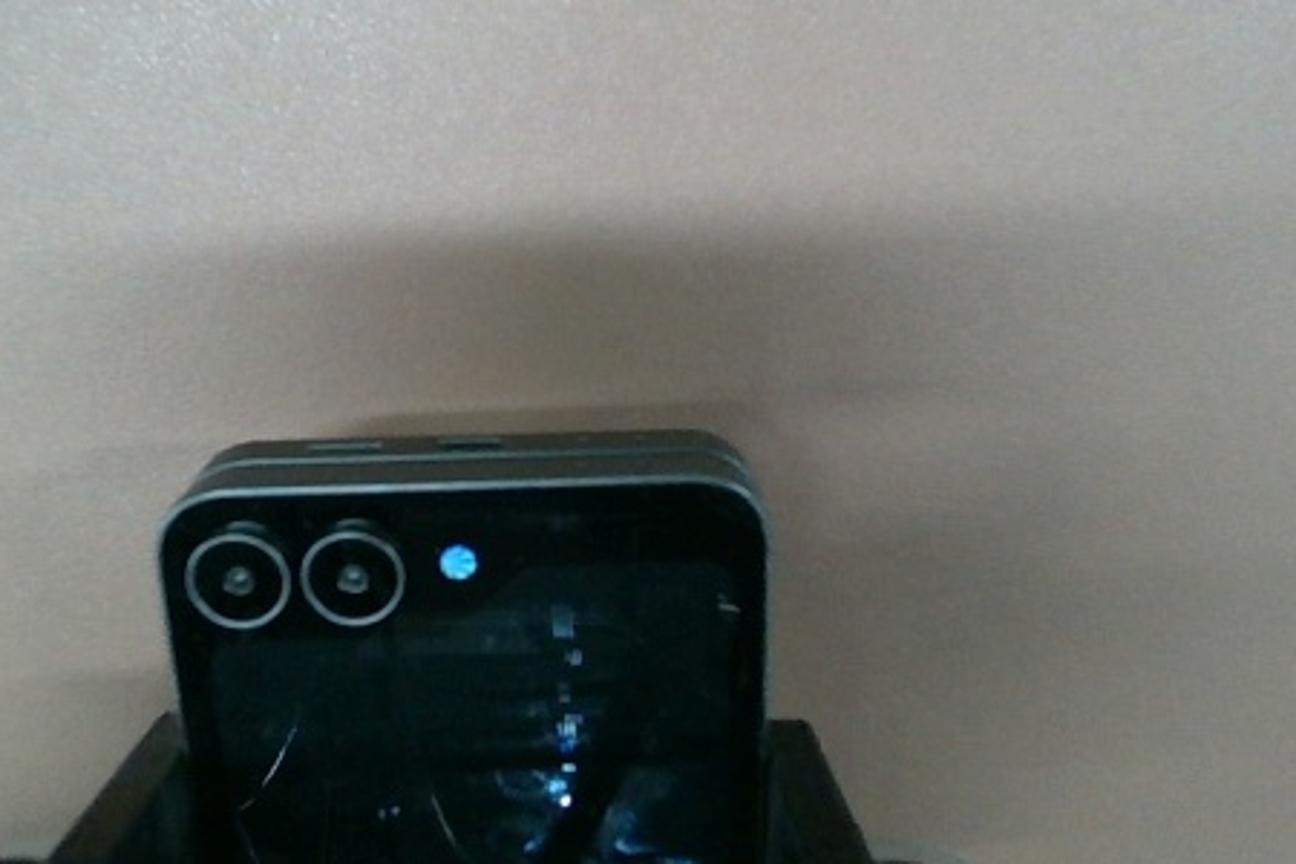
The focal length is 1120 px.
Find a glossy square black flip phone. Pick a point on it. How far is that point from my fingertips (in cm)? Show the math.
Where the fingertips would meet: at (483, 760), depth ≈ 16.4 cm
Glossy square black flip phone: at (470, 658), depth ≈ 13.9 cm
Ahead = object depth - fingertip depth = 13.9 - 16.4 = -2.5 cm
Right of the fingertips ≈ 0.0 cm
Down from the fingertips ≈ -2.2 cm
Distance = √(ahead² + right² + down²) = √((-2.5)² + 0.0² + (-2.2)²) = 3.3 cm
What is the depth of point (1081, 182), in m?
0.173
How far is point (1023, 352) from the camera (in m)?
0.177
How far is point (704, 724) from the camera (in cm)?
14.1
